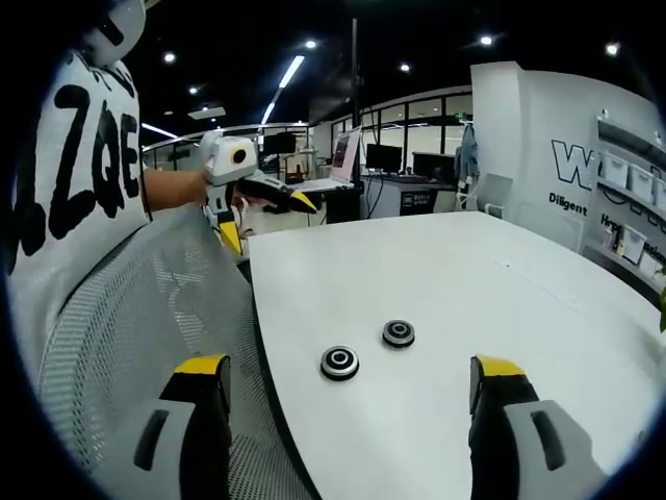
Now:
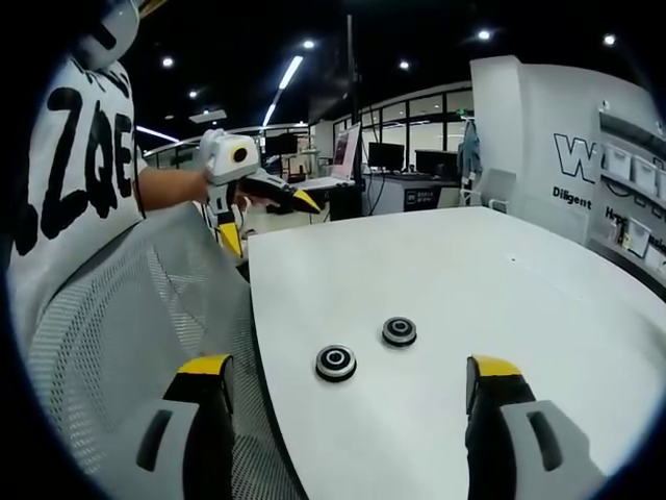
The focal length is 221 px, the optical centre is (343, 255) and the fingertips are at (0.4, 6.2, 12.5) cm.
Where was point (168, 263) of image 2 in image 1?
[173, 262]
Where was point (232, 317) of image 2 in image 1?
[235, 317]
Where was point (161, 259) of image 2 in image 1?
[167, 259]
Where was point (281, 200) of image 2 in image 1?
[278, 201]
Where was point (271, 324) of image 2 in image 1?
[274, 325]
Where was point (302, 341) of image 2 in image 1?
[304, 341]
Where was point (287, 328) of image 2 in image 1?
[291, 329]
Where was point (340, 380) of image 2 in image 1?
[344, 379]
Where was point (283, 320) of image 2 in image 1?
[285, 320]
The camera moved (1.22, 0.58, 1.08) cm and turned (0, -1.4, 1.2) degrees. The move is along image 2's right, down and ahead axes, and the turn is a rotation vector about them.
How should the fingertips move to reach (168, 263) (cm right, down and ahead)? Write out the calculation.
Match in image 1: (173, 262)
Lens distortion: too large to triangulate
Depth by eye ~ 20.1 cm
Right of the camera ~ -20.9 cm
Down from the camera ~ 0.9 cm
Offset = (right, down, depth) - fingertips = (-20.9, 0.9, 20.1) - (0.4, 6.2, 12.5) = (-21.3, -5.3, 7.6) cm
Is that point where the fingertips would close? no
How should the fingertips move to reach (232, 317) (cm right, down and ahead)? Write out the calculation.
Match in image 1: (235, 317)
Lens distortion: too large to triangulate
Depth by eye ~ 28.0 cm
Right of the camera ~ -16.0 cm
Down from the camera ~ 8.8 cm
Offset = (right, down, depth) - fingertips = (-16.0, 8.8, 28.0) - (0.4, 6.2, 12.5) = (-16.4, 2.6, 15.5) cm
Is that point where the fingertips would close? no
